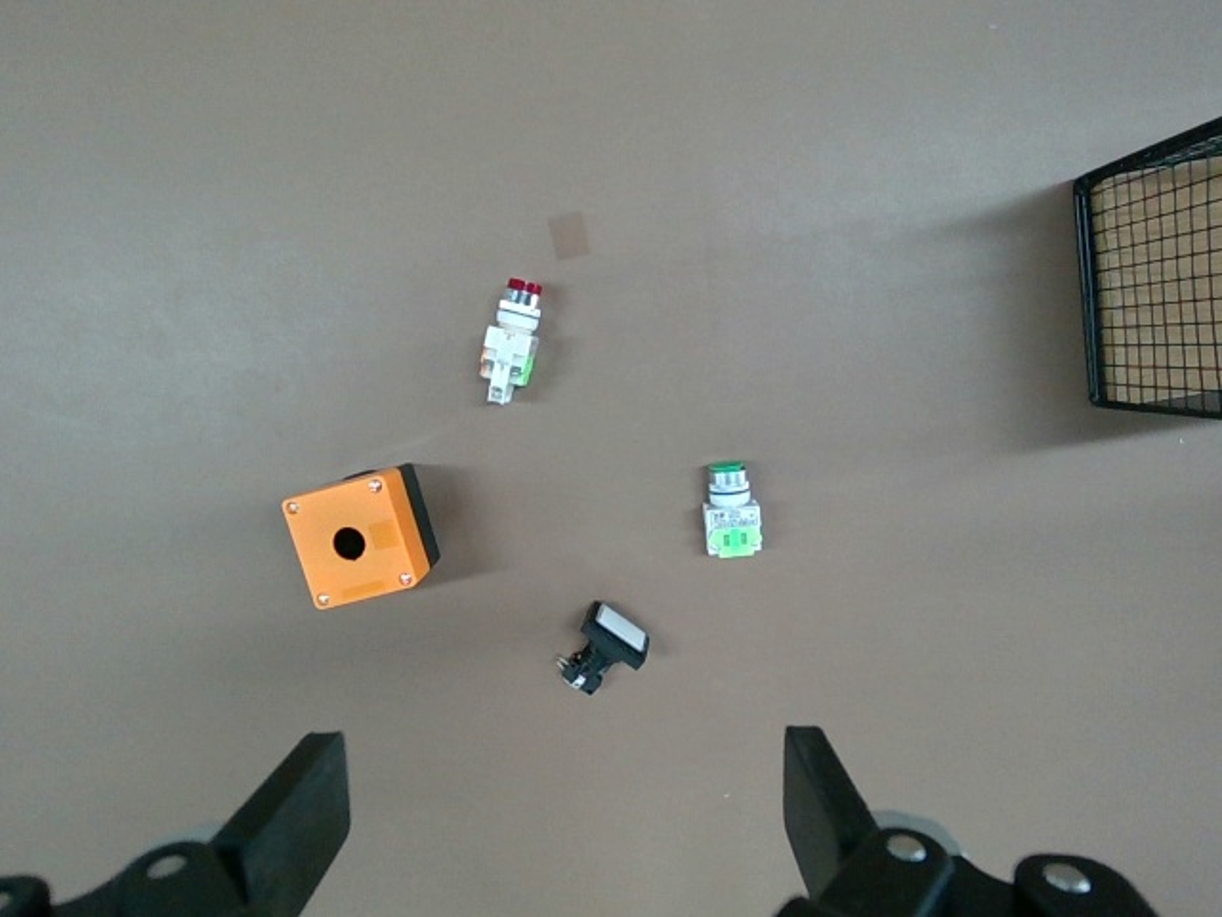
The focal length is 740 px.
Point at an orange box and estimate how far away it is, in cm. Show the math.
Location: (363, 530)
Edges: (297, 558), (427, 518)
Size in pixels = √((427 - 297)² + (558 - 518)²) = 136 px
Actual size ≈ 8.7 cm
Depth = focal length · actual size / size in pixels = 740 · 8.7 / 136 = 47.3 cm
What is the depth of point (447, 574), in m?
0.545
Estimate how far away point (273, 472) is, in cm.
53.6
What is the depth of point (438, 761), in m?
0.568
